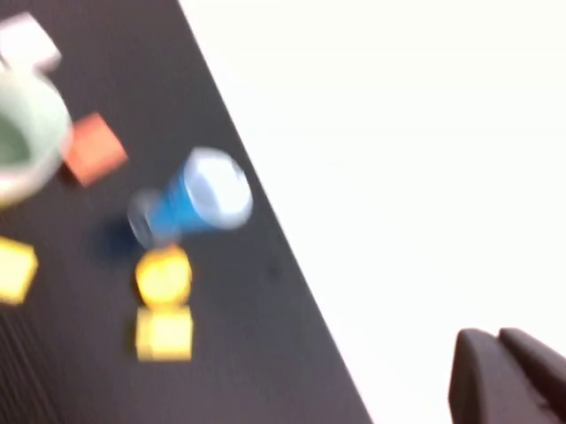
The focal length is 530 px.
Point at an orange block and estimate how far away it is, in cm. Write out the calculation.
Position in the image: (97, 152)
Edge pixels: (74, 127), (107, 173)
Size in the image = sqrt((107 - 74)**2 + (173 - 127)**2) = 57 px
Physical size ~ 5.2 cm
Depth = focal length * physical size / size in the image = 530 * 5.2 / 57 = 48.4 cm
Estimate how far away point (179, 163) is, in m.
0.565
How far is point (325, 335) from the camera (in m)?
0.637
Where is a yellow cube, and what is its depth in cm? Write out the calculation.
Position in the image: (19, 261)
Edge pixels: (19, 243), (19, 303)
Size in the image = 303 - 243 = 60 px
Physical size ~ 5.1 cm
Depth = focal length * physical size / size in the image = 530 * 5.1 / 60 = 45.0 cm
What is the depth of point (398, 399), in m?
0.682
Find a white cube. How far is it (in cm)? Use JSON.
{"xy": [28, 49], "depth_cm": 49.9}
